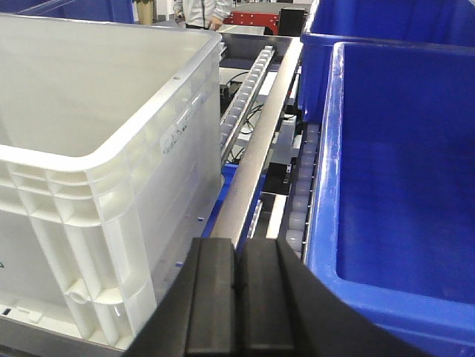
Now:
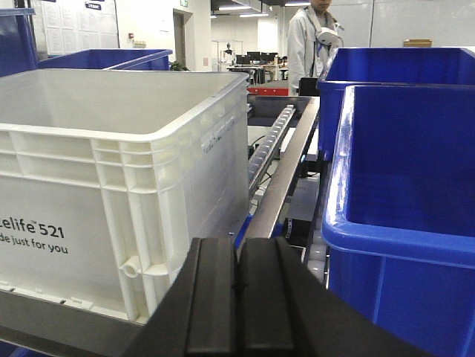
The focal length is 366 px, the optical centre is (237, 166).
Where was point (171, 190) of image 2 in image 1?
[120, 216]
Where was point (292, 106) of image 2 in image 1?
[270, 48]
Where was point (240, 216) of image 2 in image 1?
[210, 196]
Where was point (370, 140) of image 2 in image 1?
[356, 104]
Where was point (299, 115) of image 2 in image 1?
[279, 58]
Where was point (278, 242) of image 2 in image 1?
on the gripper
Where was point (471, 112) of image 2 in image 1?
[469, 81]
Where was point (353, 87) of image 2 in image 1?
[342, 45]
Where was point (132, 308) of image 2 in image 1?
[84, 328]
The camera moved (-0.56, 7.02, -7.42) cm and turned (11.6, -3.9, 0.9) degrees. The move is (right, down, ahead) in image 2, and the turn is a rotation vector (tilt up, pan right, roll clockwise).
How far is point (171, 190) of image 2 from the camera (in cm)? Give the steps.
In image 1: (120, 216)
Lens distortion: small
Corrected for the turn = (120, 216) rotated by (-11.6, 3.9, -0.9) degrees = (143, 295)
Disparity in y = 295 − 190 = 105 px
Pixels from centre = 295 − 166 = 129 px
Depth = (focal length × move down − pixels from centre × move ahead) / disparity = (366 × 7.02 − 129 × (-7.42)) / 105 = (2569.32 − (-957.18)) / 105 = 3526.5 / 105 = 33.6 cm
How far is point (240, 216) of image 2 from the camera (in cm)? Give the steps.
In image 1: (210, 196)
Lens distortion: small
Corrected for the turn = (210, 196) rotated by (-11.6, 3.9, -0.9) degrees = (236, 273)
Disparity in y = 273 − 216 = 57 px
Pixels from centre = 273 − 166 = 107 px
Depth = (focal length × move down − pixels from centre × move ahead) / disparity = (366 × 7.02 − 107 × (-7.42)) / 57 = (2569.32 − (-793.94)) / 57 = 3363.26 / 57 = 59.0 cm
